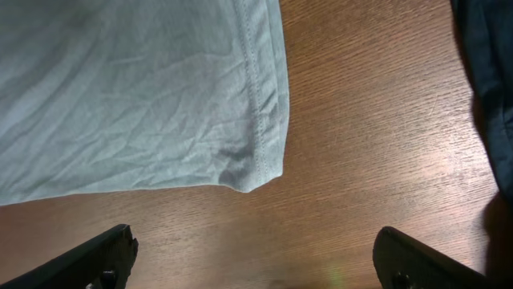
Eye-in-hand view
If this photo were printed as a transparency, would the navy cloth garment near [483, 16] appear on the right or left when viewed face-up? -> right
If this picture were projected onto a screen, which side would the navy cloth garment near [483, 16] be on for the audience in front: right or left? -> right
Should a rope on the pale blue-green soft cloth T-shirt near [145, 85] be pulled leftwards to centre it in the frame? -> no
